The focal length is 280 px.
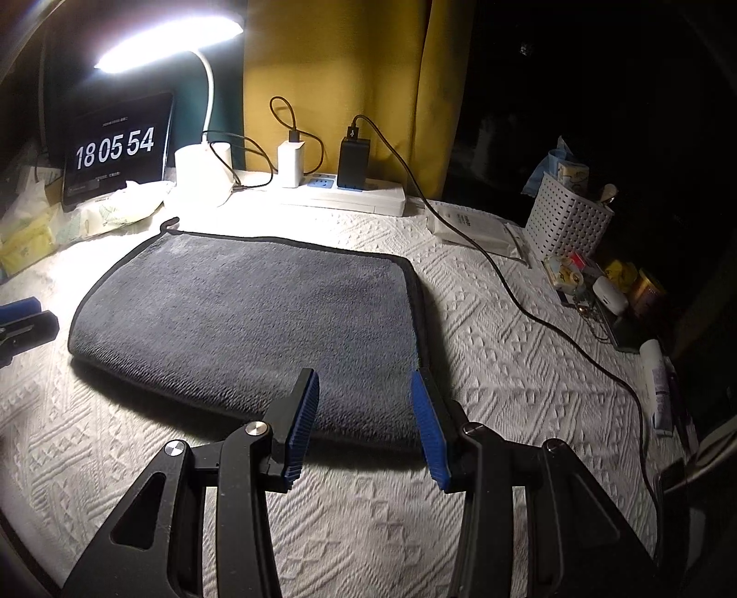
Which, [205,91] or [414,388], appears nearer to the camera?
[414,388]

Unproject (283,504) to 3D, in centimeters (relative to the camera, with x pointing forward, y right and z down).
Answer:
(12.2, -4.5, 11.3)

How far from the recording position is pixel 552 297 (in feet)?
0.961

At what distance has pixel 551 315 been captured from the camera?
26.6 centimetres

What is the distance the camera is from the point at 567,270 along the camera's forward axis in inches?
11.73

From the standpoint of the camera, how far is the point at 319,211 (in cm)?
35.4

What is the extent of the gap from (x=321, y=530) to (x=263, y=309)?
0.160 metres

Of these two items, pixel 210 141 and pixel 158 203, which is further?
pixel 210 141

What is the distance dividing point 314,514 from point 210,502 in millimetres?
61

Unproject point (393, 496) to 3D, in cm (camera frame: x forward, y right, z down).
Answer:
(13.5, 1.6, 11.2)

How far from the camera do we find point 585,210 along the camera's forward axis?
28.1 cm

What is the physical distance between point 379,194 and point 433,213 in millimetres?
76

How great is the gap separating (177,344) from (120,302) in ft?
0.272

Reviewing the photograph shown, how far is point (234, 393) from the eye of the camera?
0.144 m

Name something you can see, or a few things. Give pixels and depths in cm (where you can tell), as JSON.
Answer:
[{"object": "white basket", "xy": [567, 221], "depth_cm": 29.9}, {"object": "power strip", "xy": [341, 193], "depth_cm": 35.5}, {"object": "black cable", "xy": [550, 326]}]

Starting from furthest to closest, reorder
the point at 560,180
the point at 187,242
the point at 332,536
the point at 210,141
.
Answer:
1. the point at 210,141
2. the point at 560,180
3. the point at 187,242
4. the point at 332,536

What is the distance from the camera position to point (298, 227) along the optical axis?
32.0 centimetres

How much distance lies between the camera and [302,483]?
0.440 ft
